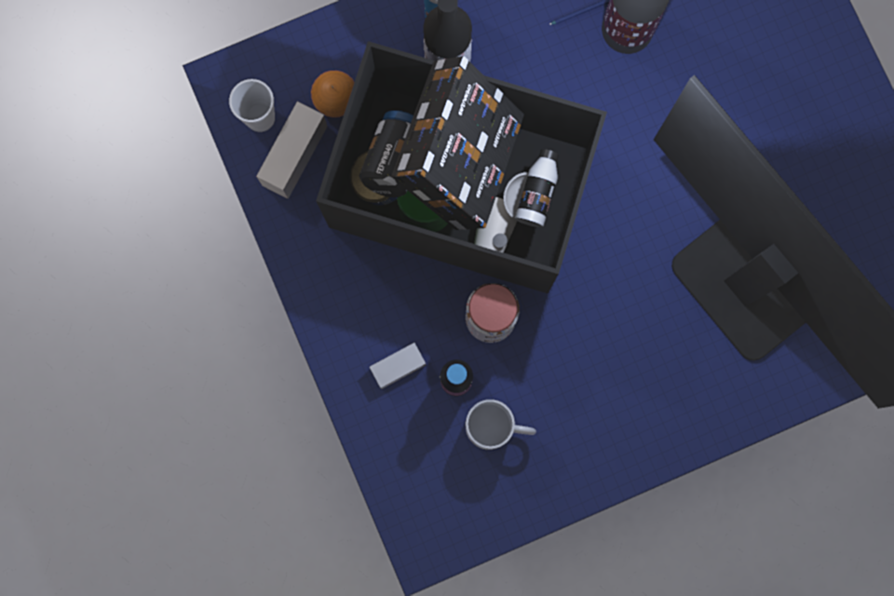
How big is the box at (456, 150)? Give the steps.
Actual span: about 22.1 cm
Endpoints: (434, 211), (484, 76)
Span in pixels = sqrt((484 - 434)^2 + (211 - 76)^2) = 144 px
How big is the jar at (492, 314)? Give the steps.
Actual span: about 9.7 cm
Endpoints: (492, 283), (492, 342)
Span in pixels = 342 - 283 = 59 px
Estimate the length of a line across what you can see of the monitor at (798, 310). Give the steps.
Actual span: about 53.7 cm
Endpoints: (654, 139), (880, 407)
Span in pixels = sqrt((880 - 654)^2 + (407 - 139)^2) = 351 px
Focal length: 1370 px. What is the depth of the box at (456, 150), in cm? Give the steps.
Distance = focal length * actual span / span in pixels = 1370 * 22.1 / 144 = 210.3 cm
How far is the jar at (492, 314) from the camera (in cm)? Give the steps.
Distance = focal length * actual span / span in pixels = 1370 * 9.7 / 59 = 225.2 cm
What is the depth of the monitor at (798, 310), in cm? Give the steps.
Distance = focal length * actual span / span in pixels = 1370 * 53.7 / 351 = 209.6 cm
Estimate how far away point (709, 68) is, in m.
2.31
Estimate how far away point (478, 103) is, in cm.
206.3
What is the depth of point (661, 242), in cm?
226.8
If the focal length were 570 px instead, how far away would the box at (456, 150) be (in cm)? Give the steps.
Distance = focal length * actual span / span in pixels = 570 * 22.1 / 144 = 87.5 cm
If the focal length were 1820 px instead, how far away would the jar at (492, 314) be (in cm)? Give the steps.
Distance = focal length * actual span / span in pixels = 1820 * 9.7 / 59 = 299.2 cm
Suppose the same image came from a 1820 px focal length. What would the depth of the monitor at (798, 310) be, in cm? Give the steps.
Distance = focal length * actual span / span in pixels = 1820 * 53.7 / 351 = 278.4 cm
